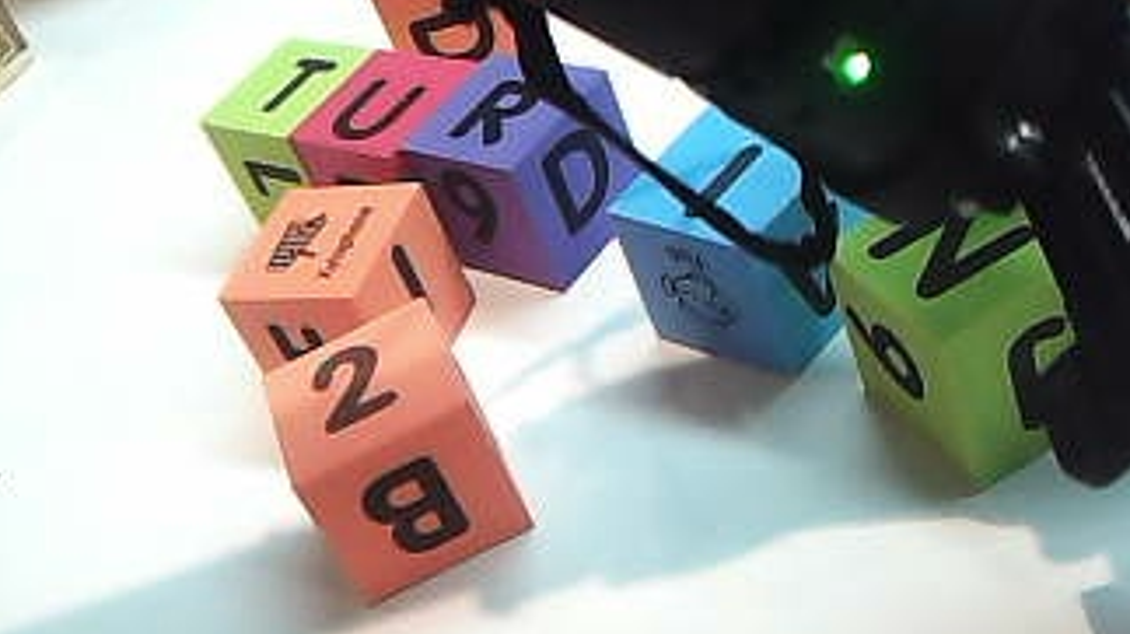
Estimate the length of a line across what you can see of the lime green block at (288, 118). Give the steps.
Actual size ≈ 6.6 cm
Opposite edges: (229, 173), (363, 50)
Size in the image = √((363 - 229)² + (173 - 50)²) = 182 px
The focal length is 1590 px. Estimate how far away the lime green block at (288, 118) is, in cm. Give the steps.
Depth = focal length · actual size / size in the image = 1590 · 6.6 / 182 = 57.7 cm
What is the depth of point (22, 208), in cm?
68.1
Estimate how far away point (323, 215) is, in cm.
48.9
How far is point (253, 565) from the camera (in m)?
0.462
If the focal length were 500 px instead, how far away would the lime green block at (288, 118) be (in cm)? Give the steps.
Depth = focal length · actual size / size in the image = 500 · 6.6 / 182 = 18.1 cm
